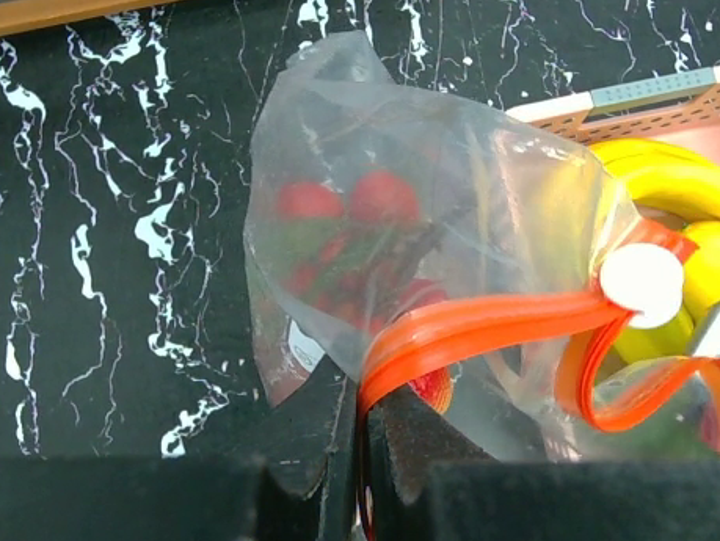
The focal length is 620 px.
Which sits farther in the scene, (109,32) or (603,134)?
(109,32)

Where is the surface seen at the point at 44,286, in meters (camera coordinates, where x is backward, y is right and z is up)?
(-0.430, -0.220, -0.011)

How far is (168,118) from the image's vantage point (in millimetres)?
445

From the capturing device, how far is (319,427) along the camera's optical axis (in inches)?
3.48

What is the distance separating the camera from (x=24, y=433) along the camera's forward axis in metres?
0.418

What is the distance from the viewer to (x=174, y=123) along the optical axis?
0.445 metres

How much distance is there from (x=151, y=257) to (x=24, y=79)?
0.164 metres

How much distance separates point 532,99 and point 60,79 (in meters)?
0.346

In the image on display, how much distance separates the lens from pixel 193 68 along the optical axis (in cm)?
45.0

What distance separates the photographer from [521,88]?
1.484ft

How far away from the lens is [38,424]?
41.9 centimetres

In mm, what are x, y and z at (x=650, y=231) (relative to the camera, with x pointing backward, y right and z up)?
(-125, 60, 8)

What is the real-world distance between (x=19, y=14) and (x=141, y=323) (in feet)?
0.769

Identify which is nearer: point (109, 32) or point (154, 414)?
point (154, 414)

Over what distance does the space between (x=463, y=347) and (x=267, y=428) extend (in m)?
0.041

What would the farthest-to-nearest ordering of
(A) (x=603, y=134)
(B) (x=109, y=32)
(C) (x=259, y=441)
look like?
1. (B) (x=109, y=32)
2. (A) (x=603, y=134)
3. (C) (x=259, y=441)

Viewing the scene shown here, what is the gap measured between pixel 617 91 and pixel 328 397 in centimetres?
34.0

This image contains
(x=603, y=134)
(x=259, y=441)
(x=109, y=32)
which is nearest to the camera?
(x=259, y=441)

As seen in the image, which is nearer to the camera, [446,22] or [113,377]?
[113,377]

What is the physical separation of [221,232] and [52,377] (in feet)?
0.498

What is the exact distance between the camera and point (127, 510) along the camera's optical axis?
0.032 m

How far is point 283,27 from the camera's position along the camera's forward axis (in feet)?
1.493

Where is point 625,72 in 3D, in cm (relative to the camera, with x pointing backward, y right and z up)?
(-45.4, 19.8, 14.8)
